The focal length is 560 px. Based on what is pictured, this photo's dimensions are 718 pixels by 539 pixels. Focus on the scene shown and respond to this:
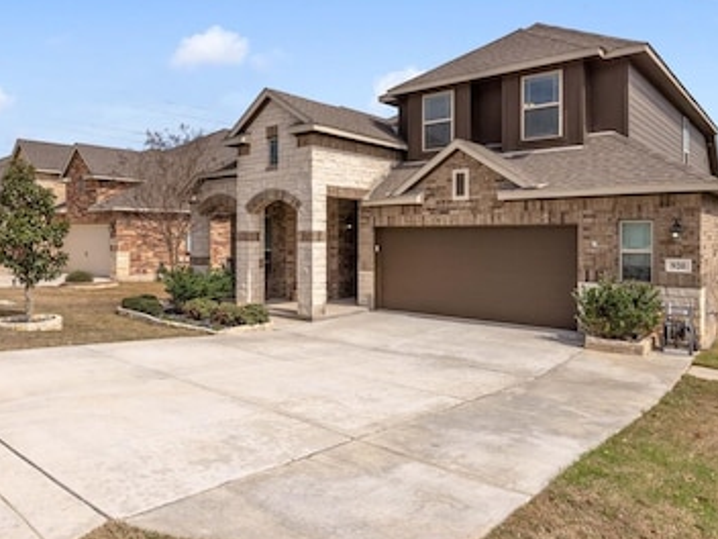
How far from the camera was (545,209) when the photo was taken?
43.9 feet

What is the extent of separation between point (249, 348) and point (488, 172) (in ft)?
23.5

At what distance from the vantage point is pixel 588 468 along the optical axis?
5.78 m

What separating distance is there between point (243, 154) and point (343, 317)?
5.79 m

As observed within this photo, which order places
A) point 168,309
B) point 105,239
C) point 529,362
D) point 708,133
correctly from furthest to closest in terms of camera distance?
1. point 105,239
2. point 708,133
3. point 168,309
4. point 529,362

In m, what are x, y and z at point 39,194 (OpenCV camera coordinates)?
(-7.66, -1.79, 12.62)

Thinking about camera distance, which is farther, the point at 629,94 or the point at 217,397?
the point at 629,94

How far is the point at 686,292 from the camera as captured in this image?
1191 centimetres

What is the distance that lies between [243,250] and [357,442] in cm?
1085

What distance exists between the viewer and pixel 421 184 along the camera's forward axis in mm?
15030

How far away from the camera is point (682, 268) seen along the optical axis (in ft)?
39.2

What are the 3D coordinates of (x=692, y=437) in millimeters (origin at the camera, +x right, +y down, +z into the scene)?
(3776, 1907, 6932)

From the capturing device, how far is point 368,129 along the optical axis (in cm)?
1648

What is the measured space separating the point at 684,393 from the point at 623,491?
433 cm

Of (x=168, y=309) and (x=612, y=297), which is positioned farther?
(x=168, y=309)

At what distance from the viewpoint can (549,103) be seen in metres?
14.9

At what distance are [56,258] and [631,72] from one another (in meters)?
15.2

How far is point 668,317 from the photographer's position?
1198cm

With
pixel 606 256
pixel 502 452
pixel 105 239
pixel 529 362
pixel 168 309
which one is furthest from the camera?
pixel 105 239

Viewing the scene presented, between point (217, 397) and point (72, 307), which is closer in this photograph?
point (217, 397)

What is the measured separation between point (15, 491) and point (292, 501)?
2367 mm

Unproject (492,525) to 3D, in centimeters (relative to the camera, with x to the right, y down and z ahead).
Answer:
(100, 197, 455)

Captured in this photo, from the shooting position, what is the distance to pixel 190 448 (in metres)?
5.75
